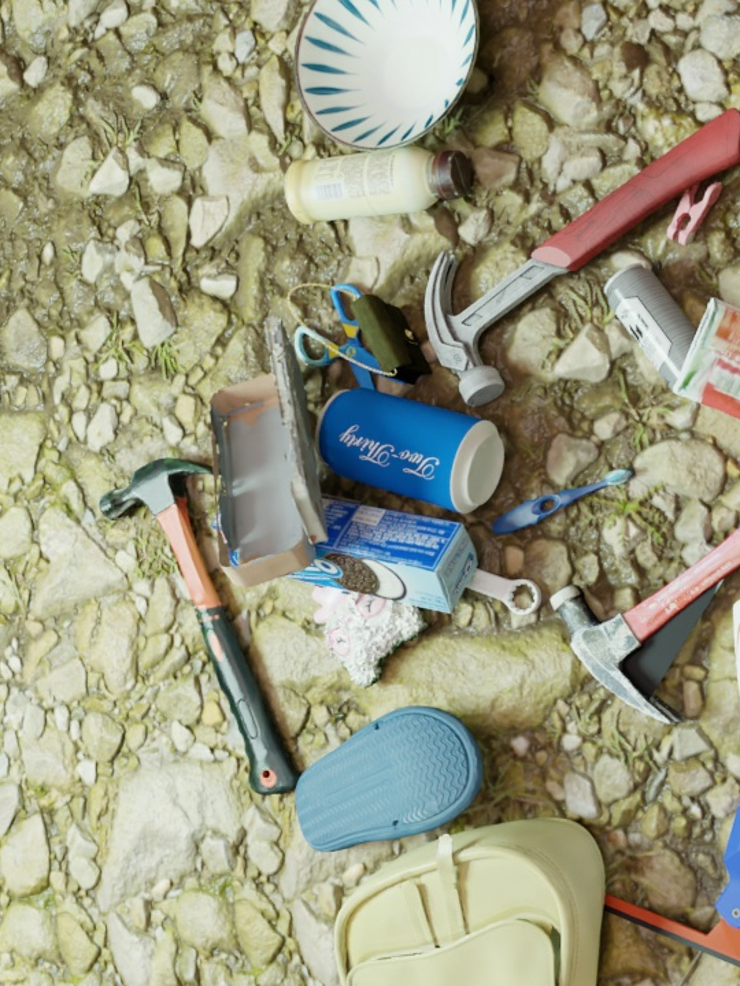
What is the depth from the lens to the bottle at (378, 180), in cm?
109.4
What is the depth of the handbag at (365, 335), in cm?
102.3
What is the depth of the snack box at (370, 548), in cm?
106.4
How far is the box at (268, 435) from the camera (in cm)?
105.0
